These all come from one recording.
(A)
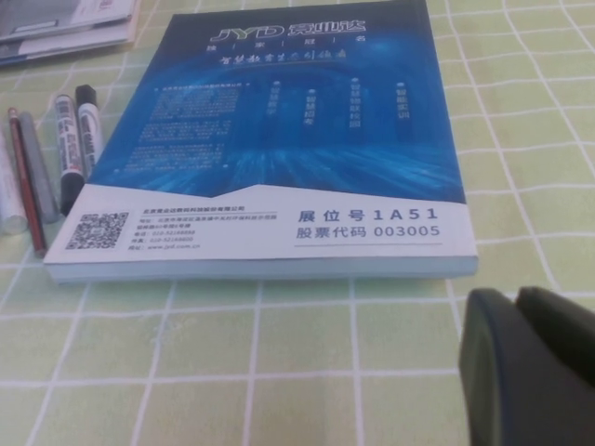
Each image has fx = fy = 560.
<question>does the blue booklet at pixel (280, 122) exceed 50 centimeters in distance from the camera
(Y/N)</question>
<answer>N</answer>
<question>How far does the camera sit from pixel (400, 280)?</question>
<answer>28.7 centimeters</answer>
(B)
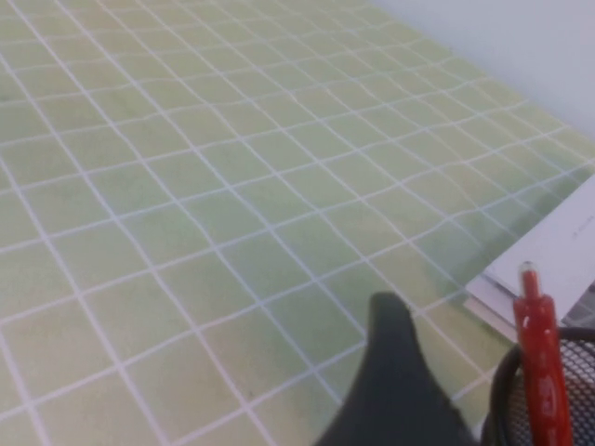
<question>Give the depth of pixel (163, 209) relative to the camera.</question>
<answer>34.9 centimeters</answer>
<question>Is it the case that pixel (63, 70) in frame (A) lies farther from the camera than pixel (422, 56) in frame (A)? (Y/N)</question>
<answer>Y</answer>
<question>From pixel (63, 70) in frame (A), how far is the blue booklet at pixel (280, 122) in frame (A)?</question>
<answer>26.3 centimeters</answer>
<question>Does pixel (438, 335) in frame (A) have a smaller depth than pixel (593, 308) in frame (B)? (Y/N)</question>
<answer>Y</answer>
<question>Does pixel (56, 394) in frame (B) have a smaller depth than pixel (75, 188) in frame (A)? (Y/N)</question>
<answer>Y</answer>
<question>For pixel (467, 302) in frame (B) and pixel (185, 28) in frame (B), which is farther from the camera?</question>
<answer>pixel (185, 28) in frame (B)</answer>
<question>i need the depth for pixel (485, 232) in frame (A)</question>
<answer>30.7 centimeters</answer>
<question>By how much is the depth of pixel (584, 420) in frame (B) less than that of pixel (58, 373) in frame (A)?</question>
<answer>4.9 centimeters</answer>
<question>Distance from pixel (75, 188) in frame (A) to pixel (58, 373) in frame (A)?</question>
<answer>13.2 centimeters</answer>
